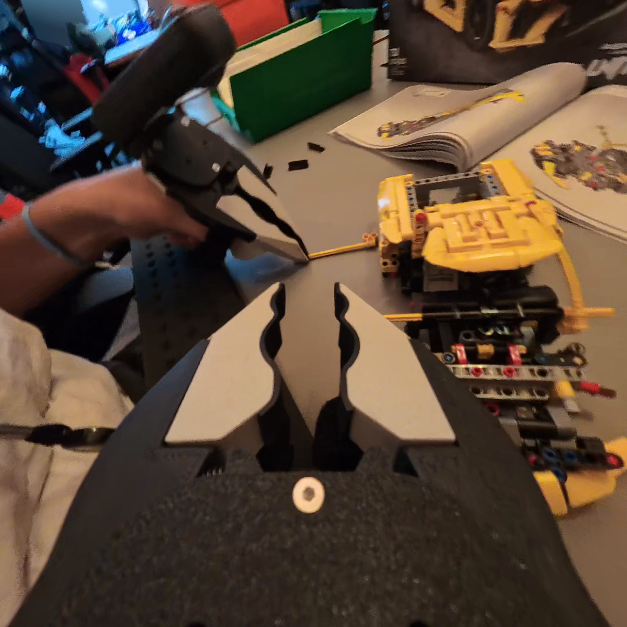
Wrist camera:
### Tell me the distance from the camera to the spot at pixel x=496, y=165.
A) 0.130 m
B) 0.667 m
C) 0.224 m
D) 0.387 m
C

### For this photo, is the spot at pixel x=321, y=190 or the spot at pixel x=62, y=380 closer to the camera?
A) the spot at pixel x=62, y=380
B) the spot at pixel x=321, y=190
A

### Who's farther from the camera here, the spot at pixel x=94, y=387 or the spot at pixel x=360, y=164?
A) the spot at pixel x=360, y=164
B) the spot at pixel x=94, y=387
A

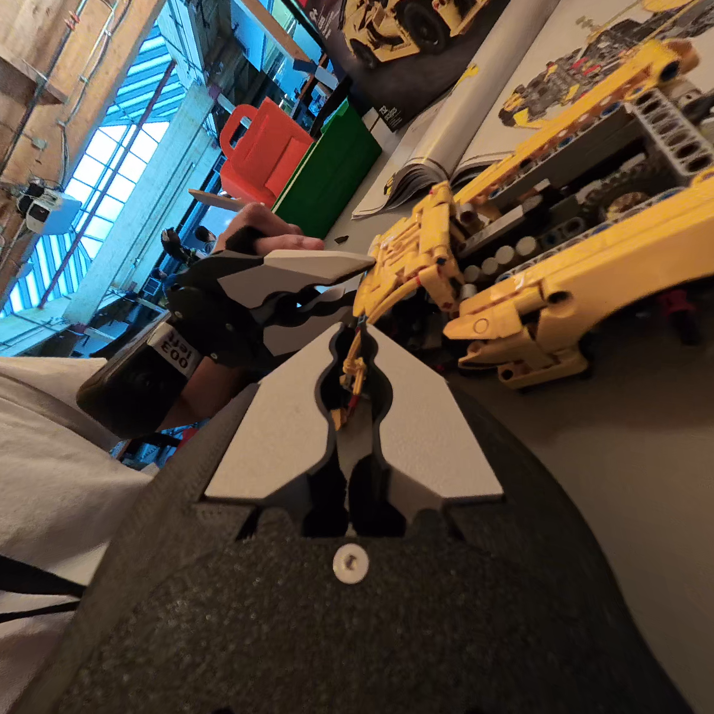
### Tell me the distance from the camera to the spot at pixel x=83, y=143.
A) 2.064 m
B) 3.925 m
B

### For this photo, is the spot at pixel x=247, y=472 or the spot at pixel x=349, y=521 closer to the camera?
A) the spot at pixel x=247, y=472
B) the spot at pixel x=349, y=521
A

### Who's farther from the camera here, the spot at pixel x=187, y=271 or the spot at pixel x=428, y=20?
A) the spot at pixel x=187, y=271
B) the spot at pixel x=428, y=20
B

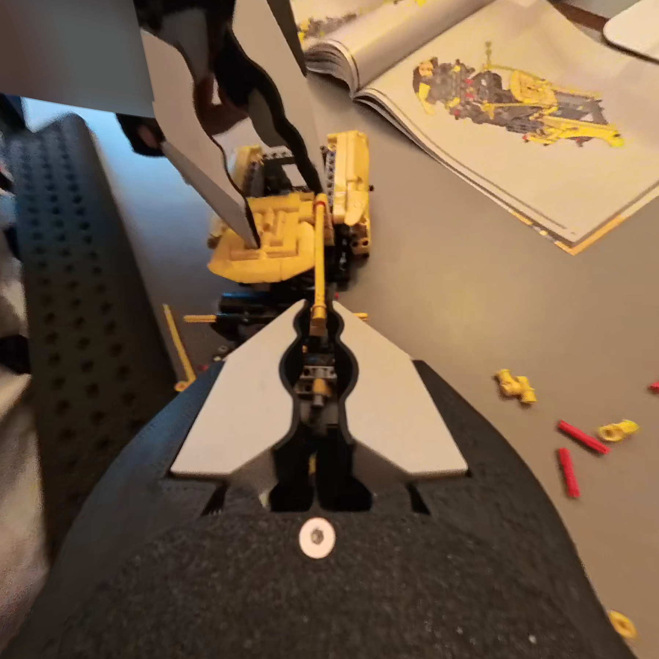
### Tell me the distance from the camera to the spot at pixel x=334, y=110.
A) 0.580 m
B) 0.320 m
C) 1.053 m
B

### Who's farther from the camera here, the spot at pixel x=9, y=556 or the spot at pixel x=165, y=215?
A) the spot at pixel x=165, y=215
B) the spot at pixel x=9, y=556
A

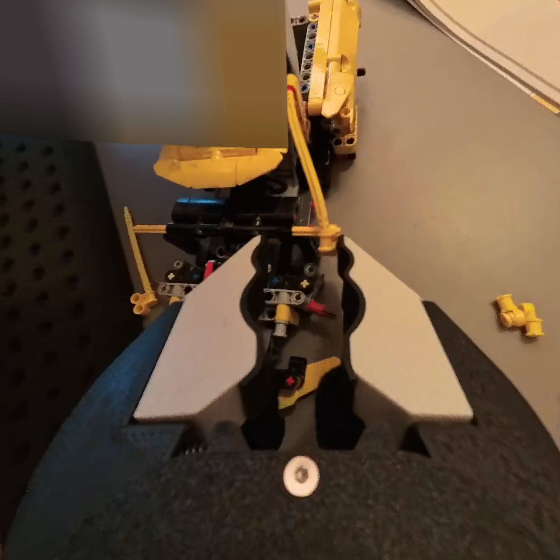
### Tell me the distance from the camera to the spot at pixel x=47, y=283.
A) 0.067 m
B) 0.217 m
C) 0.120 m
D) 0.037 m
B

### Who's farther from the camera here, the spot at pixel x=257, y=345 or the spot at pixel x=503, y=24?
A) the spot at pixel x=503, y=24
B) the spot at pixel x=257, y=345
A

